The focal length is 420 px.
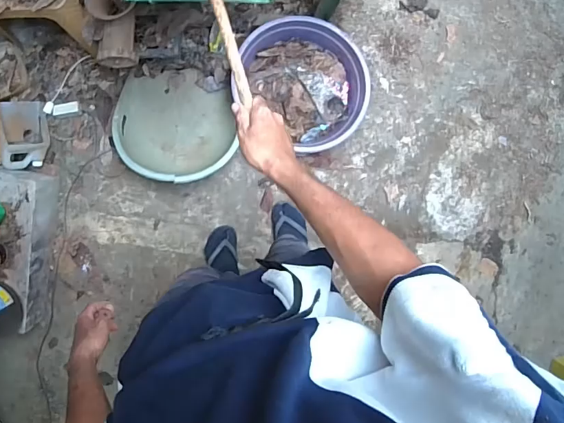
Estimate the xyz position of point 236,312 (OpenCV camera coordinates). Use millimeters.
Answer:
(-50, 116, 475)

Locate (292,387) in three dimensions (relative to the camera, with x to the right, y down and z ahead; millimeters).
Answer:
(12, 138, 314)

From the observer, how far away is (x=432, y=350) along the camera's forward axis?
0.979ft

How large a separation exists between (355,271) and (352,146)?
1.088 meters

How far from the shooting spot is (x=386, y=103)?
4.922 ft

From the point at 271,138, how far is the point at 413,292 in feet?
0.984

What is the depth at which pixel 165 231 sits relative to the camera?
147.9 centimetres

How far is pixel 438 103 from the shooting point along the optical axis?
1.523 m

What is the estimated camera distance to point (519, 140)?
5.220 feet

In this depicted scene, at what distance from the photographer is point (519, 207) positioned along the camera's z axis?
1.590 meters

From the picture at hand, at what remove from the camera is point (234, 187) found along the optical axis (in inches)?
57.84

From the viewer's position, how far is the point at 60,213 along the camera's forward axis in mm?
1432

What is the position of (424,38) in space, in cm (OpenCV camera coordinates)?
(58.7, -67.0, 151.2)

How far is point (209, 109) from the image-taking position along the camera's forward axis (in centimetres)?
143.9

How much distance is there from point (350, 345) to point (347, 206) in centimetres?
17.9
